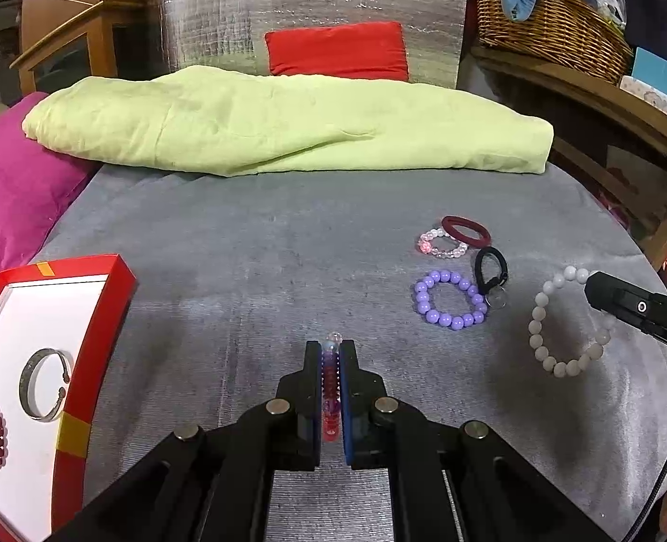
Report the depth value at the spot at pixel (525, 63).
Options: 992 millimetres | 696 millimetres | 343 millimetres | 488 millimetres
488 millimetres
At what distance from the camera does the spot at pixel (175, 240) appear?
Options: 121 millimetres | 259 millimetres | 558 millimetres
259 millimetres
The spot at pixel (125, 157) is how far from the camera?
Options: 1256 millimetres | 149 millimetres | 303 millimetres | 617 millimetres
303 millimetres
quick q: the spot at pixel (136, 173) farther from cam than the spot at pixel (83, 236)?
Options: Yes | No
Yes
